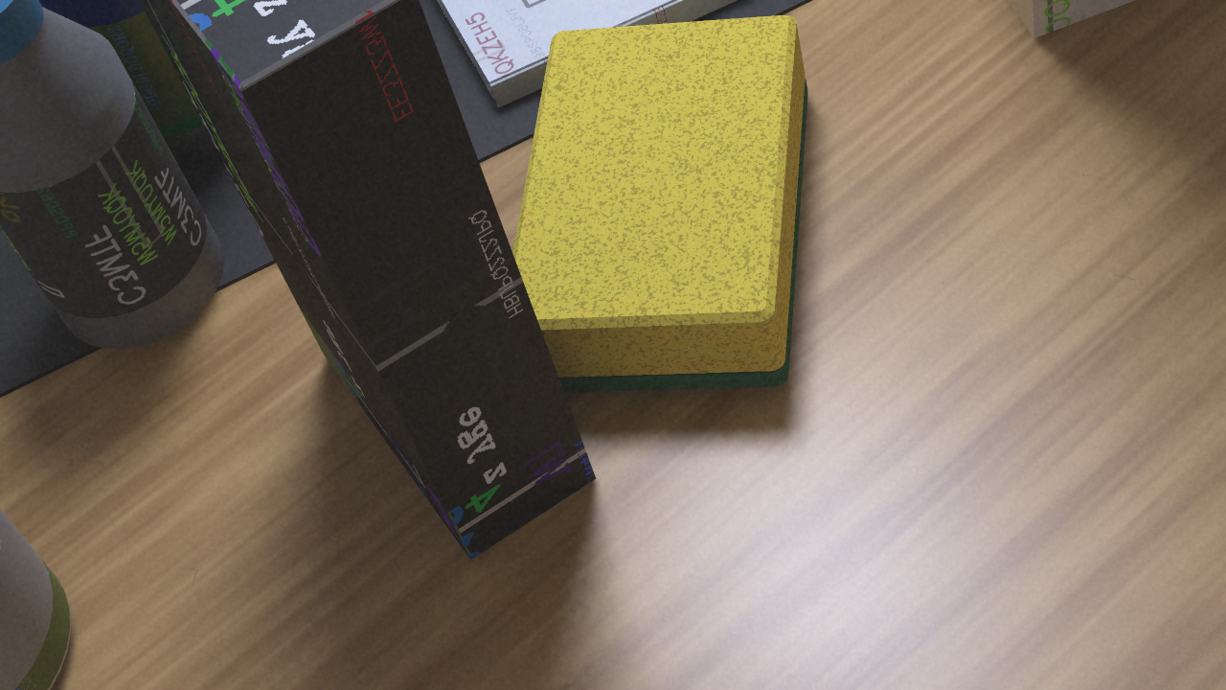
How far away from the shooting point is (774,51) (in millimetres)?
553

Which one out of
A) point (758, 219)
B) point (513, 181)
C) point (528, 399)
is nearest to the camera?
point (528, 399)

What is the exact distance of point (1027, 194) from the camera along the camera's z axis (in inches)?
21.46

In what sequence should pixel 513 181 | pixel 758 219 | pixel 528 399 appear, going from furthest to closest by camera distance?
pixel 513 181, pixel 758 219, pixel 528 399

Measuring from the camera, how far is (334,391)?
552 millimetres

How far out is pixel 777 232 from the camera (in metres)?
0.513

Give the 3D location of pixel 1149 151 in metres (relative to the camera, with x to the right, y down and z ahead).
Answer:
(0.151, -0.054, 0.546)

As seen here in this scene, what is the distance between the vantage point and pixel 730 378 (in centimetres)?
51.8

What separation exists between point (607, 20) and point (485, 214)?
0.192m

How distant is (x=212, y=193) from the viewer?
23.97 inches

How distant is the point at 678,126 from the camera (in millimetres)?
542

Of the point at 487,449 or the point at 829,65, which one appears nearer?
the point at 487,449

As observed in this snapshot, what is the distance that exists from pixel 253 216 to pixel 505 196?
9.9 cm

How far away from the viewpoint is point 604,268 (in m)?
0.516

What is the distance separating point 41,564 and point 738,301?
0.639 ft

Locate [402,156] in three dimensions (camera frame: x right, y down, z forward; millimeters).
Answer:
(-44, -39, 406)

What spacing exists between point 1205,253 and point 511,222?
0.648 ft

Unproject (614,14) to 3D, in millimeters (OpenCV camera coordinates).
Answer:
(0, -103, 606)

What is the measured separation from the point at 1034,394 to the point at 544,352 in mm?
131

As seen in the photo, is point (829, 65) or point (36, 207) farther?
point (829, 65)

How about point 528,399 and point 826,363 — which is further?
point 826,363

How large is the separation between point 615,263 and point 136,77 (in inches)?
6.70

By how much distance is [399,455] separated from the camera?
0.521 metres
